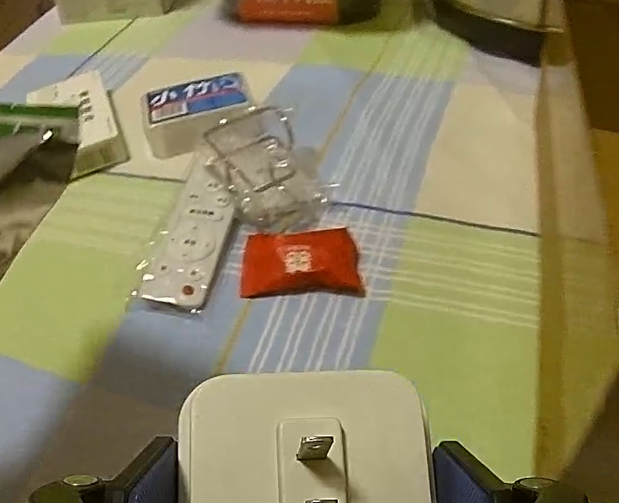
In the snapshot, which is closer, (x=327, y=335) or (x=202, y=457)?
(x=202, y=457)

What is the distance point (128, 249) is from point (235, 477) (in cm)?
30.4

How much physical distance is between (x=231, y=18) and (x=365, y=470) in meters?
0.60

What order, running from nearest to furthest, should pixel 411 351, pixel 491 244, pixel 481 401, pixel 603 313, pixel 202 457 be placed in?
pixel 202 457, pixel 603 313, pixel 481 401, pixel 411 351, pixel 491 244

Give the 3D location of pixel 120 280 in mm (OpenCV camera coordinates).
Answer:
(-116, 17, 378)

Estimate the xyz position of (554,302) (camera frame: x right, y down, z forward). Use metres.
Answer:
(0.119, 0.024, 0.291)

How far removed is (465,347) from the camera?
1.074ft

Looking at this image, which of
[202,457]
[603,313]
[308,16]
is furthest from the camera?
[308,16]

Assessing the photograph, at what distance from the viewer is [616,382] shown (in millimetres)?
167

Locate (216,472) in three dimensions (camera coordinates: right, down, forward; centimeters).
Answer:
(-1.8, 4.3, 11.6)

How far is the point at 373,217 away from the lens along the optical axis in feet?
1.33

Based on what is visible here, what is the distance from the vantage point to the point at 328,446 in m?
0.12

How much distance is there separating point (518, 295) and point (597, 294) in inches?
6.14

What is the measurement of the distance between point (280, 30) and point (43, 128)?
435 millimetres

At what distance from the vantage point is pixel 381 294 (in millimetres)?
357

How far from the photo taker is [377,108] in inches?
19.42

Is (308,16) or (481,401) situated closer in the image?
(481,401)

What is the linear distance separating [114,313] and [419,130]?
260mm

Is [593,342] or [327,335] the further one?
[327,335]

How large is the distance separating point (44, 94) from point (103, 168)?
0.378 feet

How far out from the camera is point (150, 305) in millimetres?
362

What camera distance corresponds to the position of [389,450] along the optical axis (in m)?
0.12

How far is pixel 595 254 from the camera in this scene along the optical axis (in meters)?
0.21
